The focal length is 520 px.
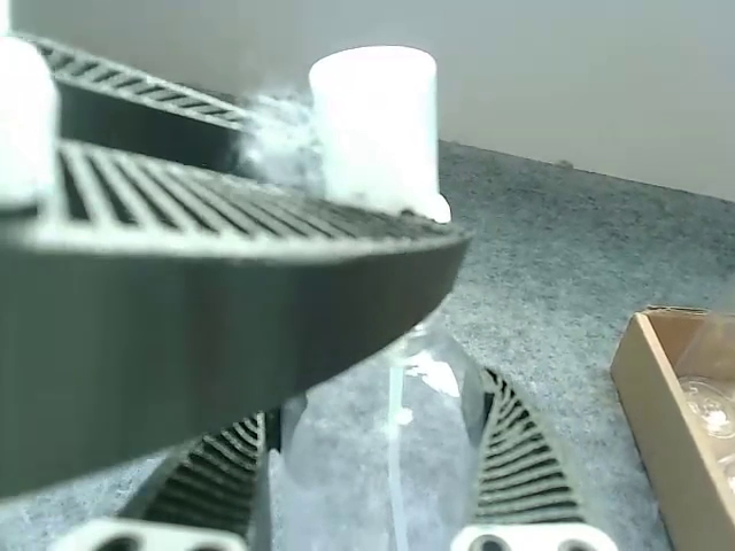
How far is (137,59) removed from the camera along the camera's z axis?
52.9 centimetres

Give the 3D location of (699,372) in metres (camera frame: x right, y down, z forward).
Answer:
(0.154, 0.046, 0.250)

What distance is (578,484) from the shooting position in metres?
0.084

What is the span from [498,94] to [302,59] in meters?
0.177

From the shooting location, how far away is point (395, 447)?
3.84 inches

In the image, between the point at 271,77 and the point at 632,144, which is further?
the point at 271,77

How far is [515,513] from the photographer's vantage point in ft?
0.270

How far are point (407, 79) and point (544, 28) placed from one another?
36.4cm

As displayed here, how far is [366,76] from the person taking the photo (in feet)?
0.227

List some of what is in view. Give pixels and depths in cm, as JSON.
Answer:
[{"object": "box", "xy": [656, 402], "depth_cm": 21.6}]

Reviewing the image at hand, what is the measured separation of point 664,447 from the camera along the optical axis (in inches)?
8.20

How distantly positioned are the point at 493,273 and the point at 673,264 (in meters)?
0.121

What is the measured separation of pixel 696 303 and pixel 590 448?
0.449 feet

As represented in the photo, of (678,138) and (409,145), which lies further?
(678,138)

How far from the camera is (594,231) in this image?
36.0 centimetres

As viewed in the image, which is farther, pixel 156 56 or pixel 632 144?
pixel 156 56

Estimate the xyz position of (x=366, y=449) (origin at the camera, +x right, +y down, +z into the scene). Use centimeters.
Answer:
(-0.3, 3.3, 9.8)

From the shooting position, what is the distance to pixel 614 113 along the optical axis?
396 mm
